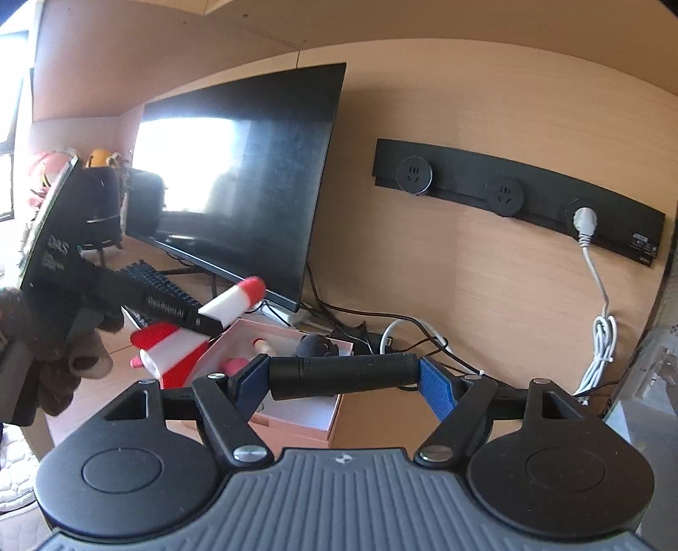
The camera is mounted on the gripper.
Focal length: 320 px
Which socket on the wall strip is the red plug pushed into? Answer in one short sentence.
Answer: The plug is white, not red, and it is in the rightmost socket.
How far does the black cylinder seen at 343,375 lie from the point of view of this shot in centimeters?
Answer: 13.1
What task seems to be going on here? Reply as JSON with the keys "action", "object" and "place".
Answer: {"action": "moving an object into or out of a box", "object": "red and white rocket-shaped item", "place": "pink open box on the desk"}
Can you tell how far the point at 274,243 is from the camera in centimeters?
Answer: 52.4
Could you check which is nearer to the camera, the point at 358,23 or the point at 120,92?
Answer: point at 358,23
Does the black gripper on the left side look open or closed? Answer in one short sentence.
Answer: It looks closed around the thing it is holding.
